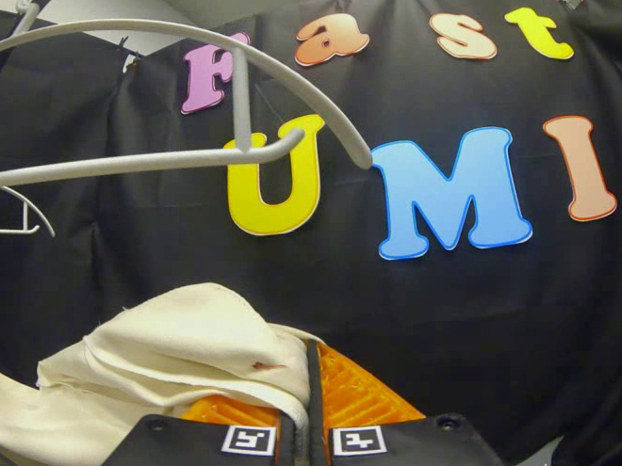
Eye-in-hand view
How far from the point at <251, 405> is the point at <71, 83>?
(1) 247 cm
(2) 38 cm
(3) 132 cm
(4) 70 cm
Answer: (3)
i need the depth for the point at <71, 83>
(1) 48 cm
(2) 74 cm
Answer: (2)
From where this photo was taken, how far away is the point at <410, 187>?
(1) 122 cm
(2) 64 cm
Answer: (2)
